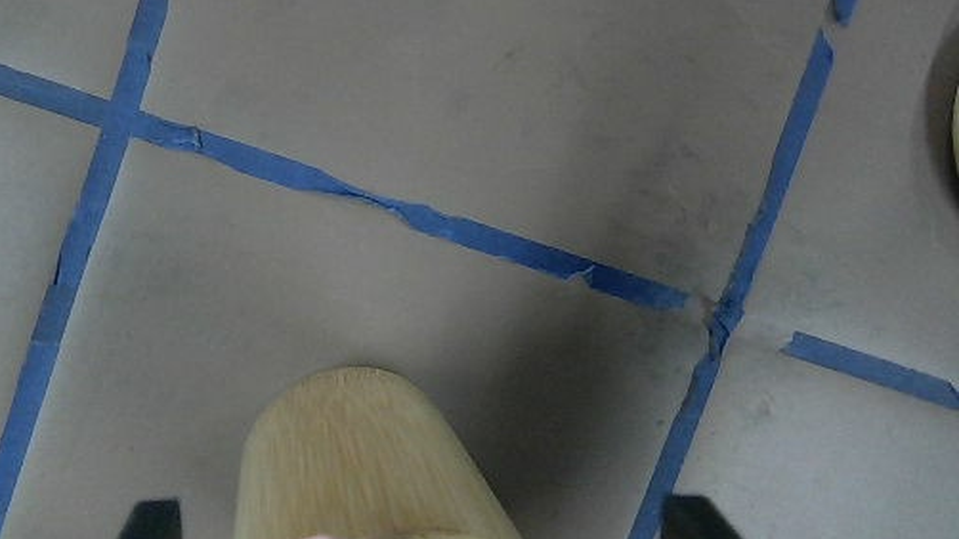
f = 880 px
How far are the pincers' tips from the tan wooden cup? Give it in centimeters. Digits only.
8.5
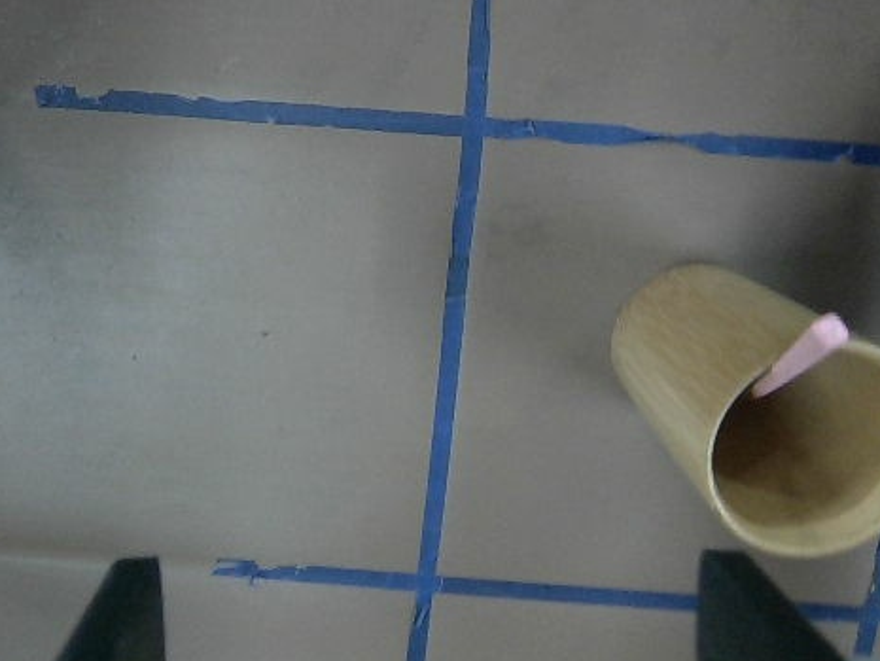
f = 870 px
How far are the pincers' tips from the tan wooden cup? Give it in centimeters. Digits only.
26.6
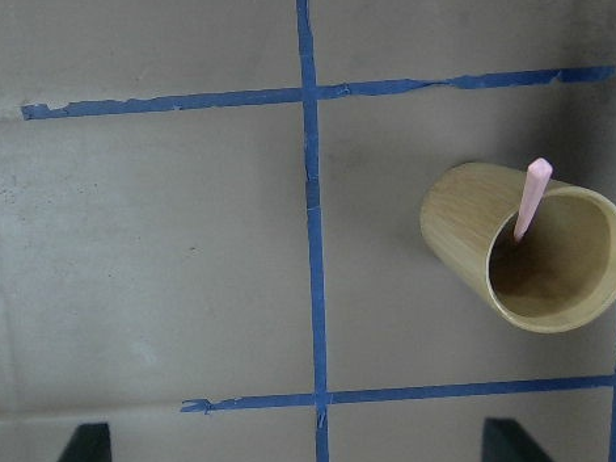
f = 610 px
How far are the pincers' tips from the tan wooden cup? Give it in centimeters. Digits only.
28.5
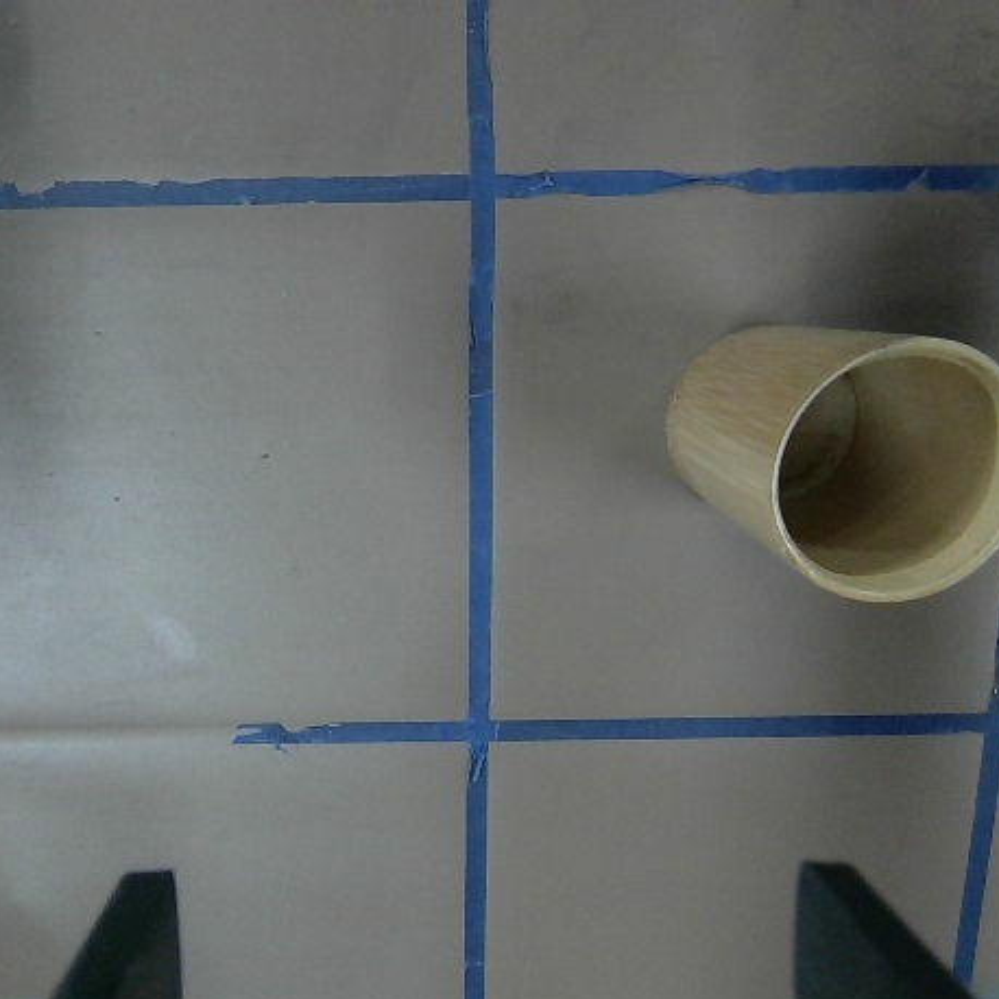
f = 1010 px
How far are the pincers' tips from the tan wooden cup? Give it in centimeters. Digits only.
30.4
